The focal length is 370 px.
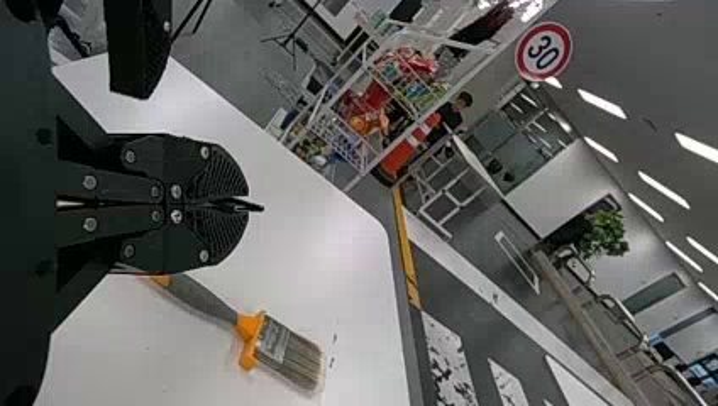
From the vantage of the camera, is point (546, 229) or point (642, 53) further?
point (546, 229)

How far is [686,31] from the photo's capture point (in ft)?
10.608

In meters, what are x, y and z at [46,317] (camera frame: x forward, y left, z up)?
(0.084, 0.074, -0.027)

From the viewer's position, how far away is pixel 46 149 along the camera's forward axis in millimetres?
85

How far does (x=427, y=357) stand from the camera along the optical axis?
2075 mm

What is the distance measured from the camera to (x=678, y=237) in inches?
262.05

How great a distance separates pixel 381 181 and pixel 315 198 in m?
2.867

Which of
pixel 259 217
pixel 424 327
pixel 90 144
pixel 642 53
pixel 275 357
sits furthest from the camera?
pixel 642 53

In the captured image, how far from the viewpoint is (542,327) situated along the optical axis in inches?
171.02

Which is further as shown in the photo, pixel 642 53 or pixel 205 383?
pixel 642 53

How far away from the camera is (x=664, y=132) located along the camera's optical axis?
4.748 meters

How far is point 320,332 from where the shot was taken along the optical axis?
47.1 centimetres

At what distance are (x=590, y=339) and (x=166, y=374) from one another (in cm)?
713.8

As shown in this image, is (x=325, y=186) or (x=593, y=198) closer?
(x=325, y=186)

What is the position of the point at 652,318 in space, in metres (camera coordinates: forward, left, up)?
(6.900, -5.452, -2.231)

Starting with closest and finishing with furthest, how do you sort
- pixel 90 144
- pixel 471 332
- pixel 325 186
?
1. pixel 90 144
2. pixel 325 186
3. pixel 471 332

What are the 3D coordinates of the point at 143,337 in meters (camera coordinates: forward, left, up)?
(0.309, 0.188, -0.116)

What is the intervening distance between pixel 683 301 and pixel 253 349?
894.7 centimetres

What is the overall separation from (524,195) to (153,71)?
721.7 centimetres

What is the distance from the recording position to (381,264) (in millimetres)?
724

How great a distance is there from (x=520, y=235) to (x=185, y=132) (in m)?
7.221

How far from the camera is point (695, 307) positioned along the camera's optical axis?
6706 millimetres

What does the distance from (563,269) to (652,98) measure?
3.561 metres
